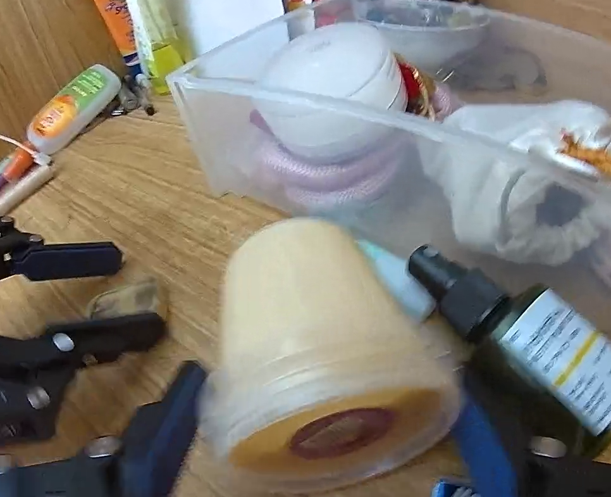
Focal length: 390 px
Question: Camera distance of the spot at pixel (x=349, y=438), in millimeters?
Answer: 92 millimeters.

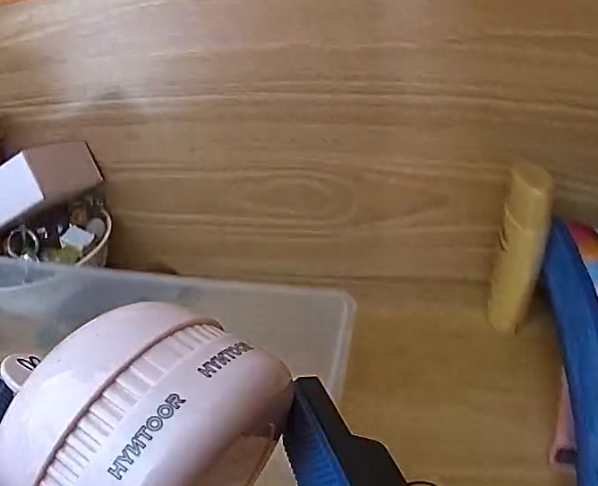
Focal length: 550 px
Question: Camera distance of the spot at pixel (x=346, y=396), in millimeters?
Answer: 300 millimeters.

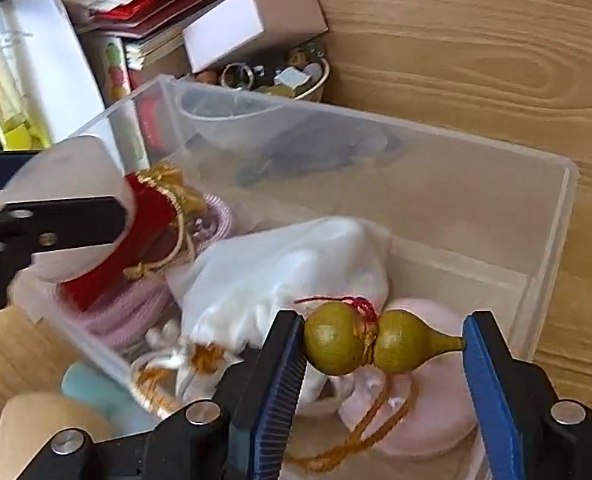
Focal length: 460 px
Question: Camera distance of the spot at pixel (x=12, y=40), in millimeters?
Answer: 334 millimeters.

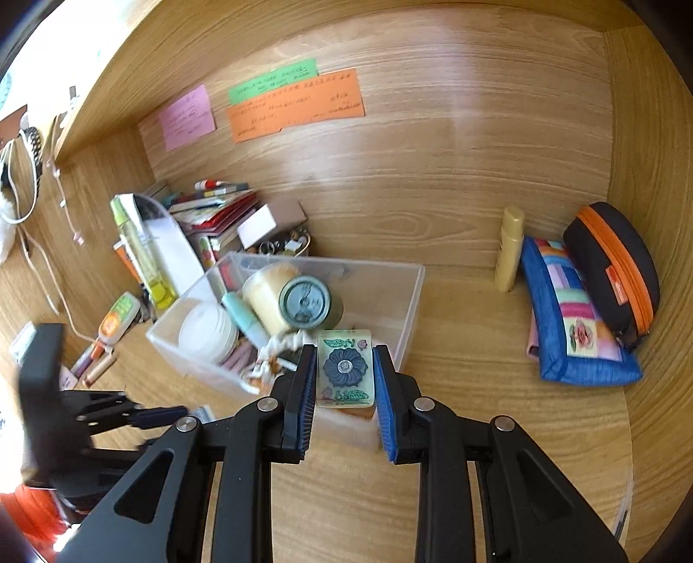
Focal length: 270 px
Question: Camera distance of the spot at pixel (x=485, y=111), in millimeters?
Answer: 215 millimeters.

